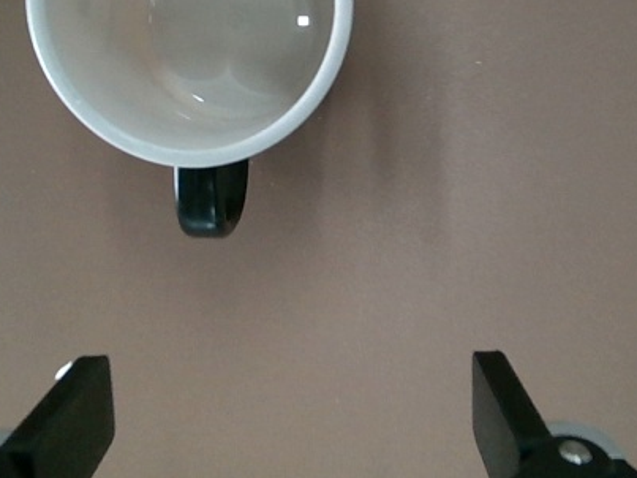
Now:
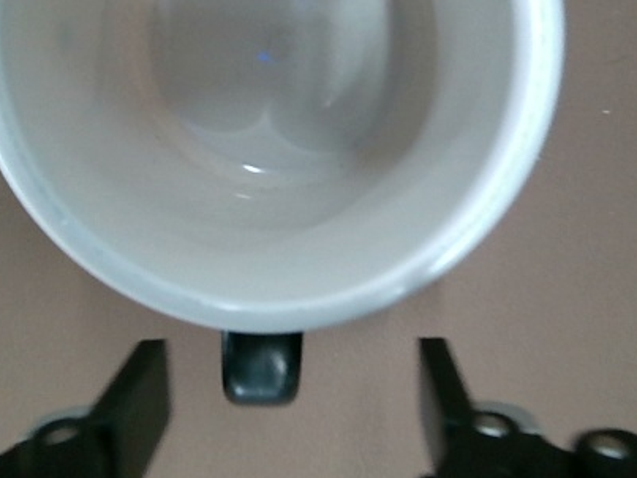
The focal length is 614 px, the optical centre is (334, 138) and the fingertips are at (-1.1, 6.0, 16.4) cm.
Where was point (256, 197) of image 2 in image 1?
[219, 121]
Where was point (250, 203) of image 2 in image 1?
[213, 123]
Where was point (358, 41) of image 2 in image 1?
[291, 14]
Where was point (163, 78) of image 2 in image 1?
[156, 45]
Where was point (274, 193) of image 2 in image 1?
[232, 121]
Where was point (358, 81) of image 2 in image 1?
[291, 44]
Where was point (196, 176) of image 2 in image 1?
[179, 108]
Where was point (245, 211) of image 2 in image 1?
[207, 125]
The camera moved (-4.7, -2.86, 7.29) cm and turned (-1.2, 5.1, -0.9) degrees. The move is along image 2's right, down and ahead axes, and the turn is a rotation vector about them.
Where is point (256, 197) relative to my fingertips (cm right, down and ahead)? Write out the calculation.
Same point in image 1: (219, 121)
Lens distortion: small
Corrected for the turn = (219, 121) rotated by (1.2, -5.1, 0.9) degrees = (162, 105)
Disparity in x = 162 - 256 = -94 px
Pixels from centre = 162 - 334 = -172 px
Depth = (focal length · move right - pixels from centre · move ahead) / disparity = (614 · (-4.7) - (-172) · 7.29) / (-94) = (-2885.8 - (-1253.88)) / (-94) = -1631.92 / (-94) = 17.4 cm
Right of the camera = (x - centre x) · depth / focal length = (256 - 334) · 17.4 / 614 = -2.2 cm
Down from the camera = (y - centre y) · depth / focal length = (197 - 138) · 17.4 / 614 = 1.7 cm
Offset = (right, down, depth) - fingertips = (-2.2, 1.7, 17.4) - (-1.1, 6.0, 16.4) = (-1.1, -4.3, 1.0) cm
Between the fingers? no
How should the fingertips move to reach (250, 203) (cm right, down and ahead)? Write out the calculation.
Same point in image 1: (213, 123)
Lens distortion: small
Corrected for the turn = (213, 123) rotated by (1.2, -5.1, 0.9) degrees = (155, 107)
Disparity in y = 107 - 203 = -96 px
Pixels from centre = 107 - 138 = -31 px
Depth = (focal length · move down - pixels from centre · move ahead) / disparity = (614 · (-2.86) - (-31) · 7.29) / (-96) = (-1756.04 - (-225.99)) / (-96) = -1530.05 / (-96) = 15.9 cm
Right of the camera = (x - centre x) · depth / focal length = (250 - 334) · 15.9 / 614 = -2.2 cm
Down from the camera = (y - centre y) · depth / focal length = (203 - 138) · 15.9 / 614 = 1.7 cm
Offset = (right, down, depth) - fingertips = (-2.2, 1.7, 15.9) - (-1.1, 6.0, 16.4) = (-1.1, -4.3, -0.5) cm
Between the fingers? no
